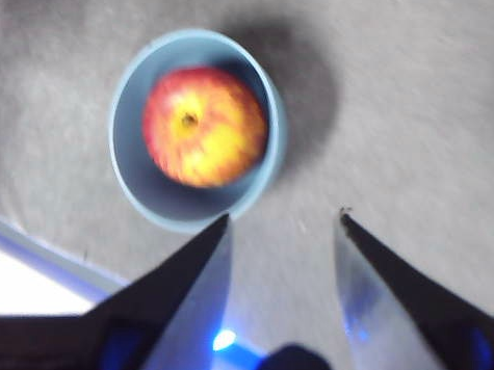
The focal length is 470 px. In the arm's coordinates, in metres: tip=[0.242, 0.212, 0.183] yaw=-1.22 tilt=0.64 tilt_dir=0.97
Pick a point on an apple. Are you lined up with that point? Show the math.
Apple: pixel (203, 120)
Where the gripper would land if lowered straight down: (392, 211)
Offset right in the picture ≈ -0.098 m
Offset up in the picture ≈ 0.053 m
Picture right, in the arm's axes = (cos(yaw), sin(yaw)) = (cos(-1.22), sin(-1.22)) = (0.344, -0.939)
Picture up, in the arm's axes = (-sin(yaw), cos(yaw)) = (0.939, 0.344)
Move = offset right × picture right + offset up × picture up = -0.098 × (0.344, -0.939) + 0.053 × (0.939, 0.344) = (0.016, 0.110) m
Goal = tip + move = (0.242, 0.212) + (0.016, 0.110) = (0.258, 0.322) m
Length of the move = √(0.016² + 0.110²) = 0.111 m
Lined up (within 0.02 m)? 0.111 ≥ 0.02, so no
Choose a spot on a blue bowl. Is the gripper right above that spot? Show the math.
Blue bowl: pixel (178, 208)
Where the gripper would land if lowered straight down: (392, 211)
Offset right in the picture ≈ -0.131 m
Offset up in the picture ≈ 0.000 m
Picture right, in the arm's axes = (cos(yaw), sin(yaw)) = (cos(-1.22), sin(-1.22)) = (0.344, -0.939)
Picture up, in the arm's axes = (-sin(yaw), cos(yaw)) = (0.939, 0.344)
Move = offset right × picture right + offset up × picture up = -0.131 × (0.344, -0.939) + 0.000 × (0.939, 0.344) = (-0.045, 0.123) m
Goal = tip + move = (0.242, 0.212) + (-0.045, 0.123) = (0.197, 0.335) m
Length of the move = √((-0.045)² + 0.123²) = 0.131 m
Lined up (within 0.02 m)? 0.131 ≥ 0.02, so no
